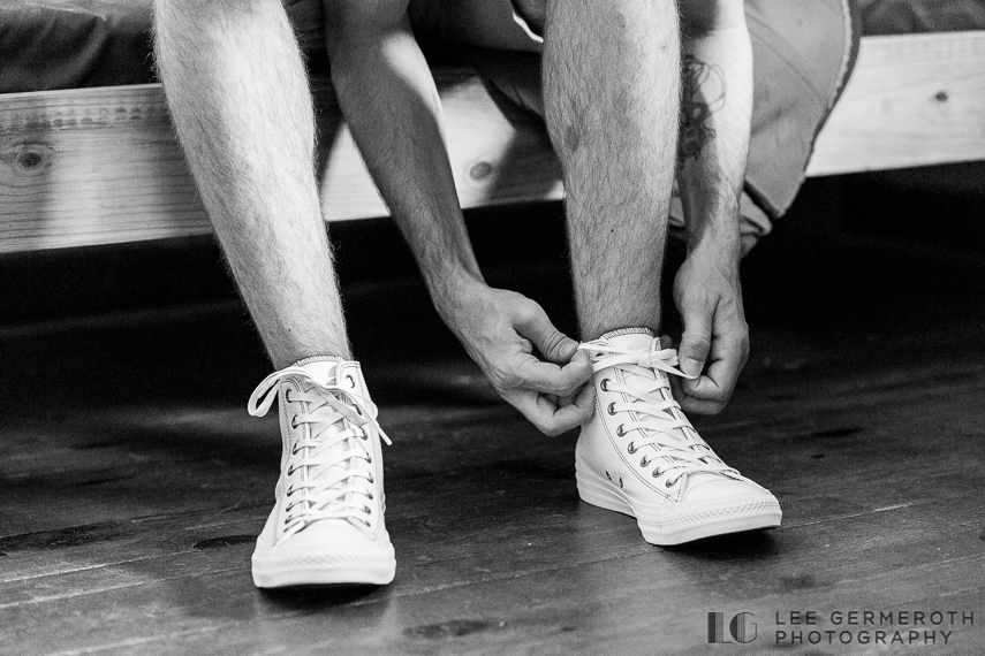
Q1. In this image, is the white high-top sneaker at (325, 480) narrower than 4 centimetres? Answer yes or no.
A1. No.

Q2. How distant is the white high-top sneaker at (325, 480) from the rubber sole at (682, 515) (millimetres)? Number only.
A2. 299

